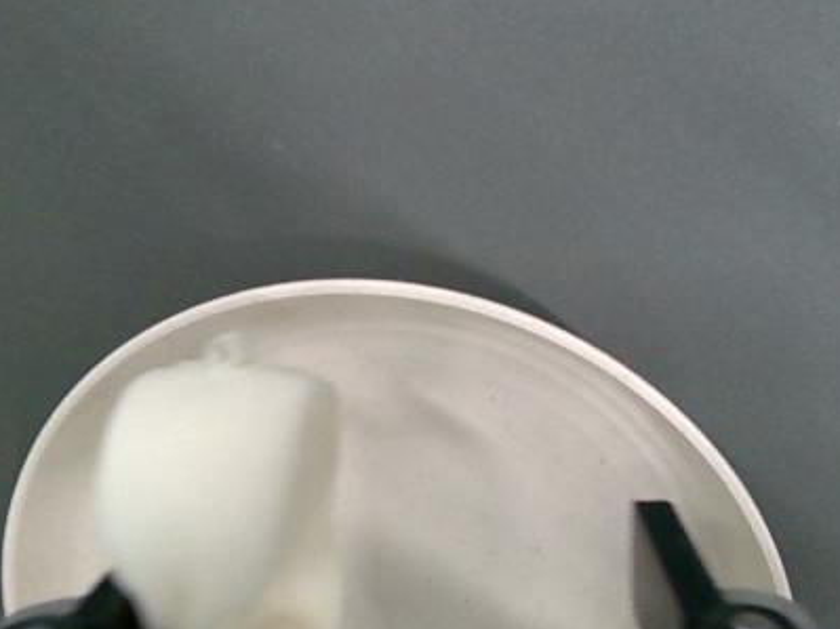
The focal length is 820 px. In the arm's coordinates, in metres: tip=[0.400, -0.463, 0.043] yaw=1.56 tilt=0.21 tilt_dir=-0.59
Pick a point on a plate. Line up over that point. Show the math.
Plate: pixel (504, 447)
Where the gripper would land: (452, 450)
Error right in the image: about 0.013 m
Error up in the image: about 0.001 m
Image right, in the arm's axes = (cos(yaw), sin(yaw)) = (cos(1.56), sin(1.56)) = (0.011, 1.000)
Image up, in the arm's axes = (-sin(yaw), cos(yaw)) = (-1.000, 0.011)
Move = error right * image right + error up * image up = 0.013 * (0.011, 1.000) + 0.001 * (-1.000, 0.011) = (-0.001, 0.013) m
New position = tip + move = (0.400, -0.463) + (-0.001, 0.013) = (0.399, -0.450) m
Length of the move = sqrt((-0.001)^2 + 0.013^2) = 0.013 m
Already lined up (within 0.02 m)? 0.013 < 0.02, so yes
